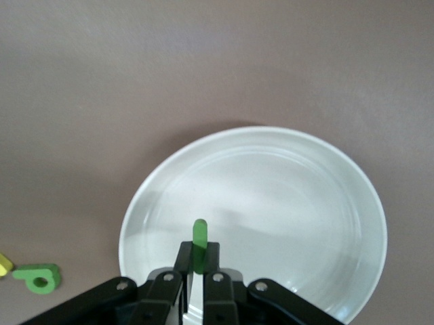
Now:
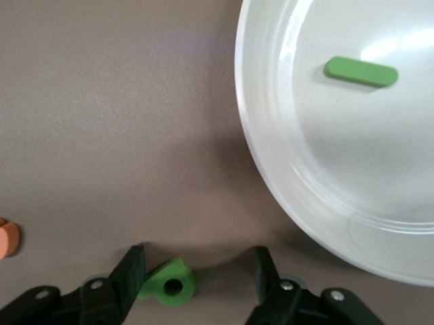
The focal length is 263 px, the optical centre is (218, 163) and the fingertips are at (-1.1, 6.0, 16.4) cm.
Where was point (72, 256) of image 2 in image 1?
out of view
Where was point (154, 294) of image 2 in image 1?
[25, 279]
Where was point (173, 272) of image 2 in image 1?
[44, 274]
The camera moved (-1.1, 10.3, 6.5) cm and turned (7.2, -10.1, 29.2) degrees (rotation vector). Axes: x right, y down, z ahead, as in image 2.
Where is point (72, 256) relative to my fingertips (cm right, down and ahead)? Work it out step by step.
Same point in image 1: out of view, so can't triangulate
Depth ≈ 15.6 cm
Right of the camera ≈ -8.8 cm
Down from the camera ≈ 5.6 cm
Offset = (right, down, depth) - fingertips = (-8.8, 5.6, 15.6) - (-1.1, 6.0, 16.4) = (-7.7, -0.4, -0.8) cm
Between the fingers? no
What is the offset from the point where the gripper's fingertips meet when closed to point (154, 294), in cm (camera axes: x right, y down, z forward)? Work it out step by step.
Same point in image 1: (25, 279)
Lens distortion: small
With the camera's turn undone = (25, 279) rotated by (-7.2, 10.1, -29.2) degrees = (160, 378)
Shift in y = 378 - 294 = 84 px
Pixels from centre = 378 - 163 = 215 px
Depth = (focal length * move down - pixels from centre * move ahead) / shift = (263 * 10.3 - 215 * 6.5) / 84 = (2708.9 - 1397.5) / 84 = 1311.4 / 84 = 15.6 cm
Right of the camera = (x - centre x) * depth / focal length = (154 - 218) * 15.6 / 263 = -3.8 cm
Down from the camera = (y - centre y) * depth / focal length = (294 - 163) * 15.6 / 263 = 7.8 cm
Offset = (right, down, depth) - fingertips = (-3.8, 7.8, 15.6) - (-1.1, 6.0, 16.4) = (-2.7, 1.8, -0.8) cm
Between the fingers? maybe
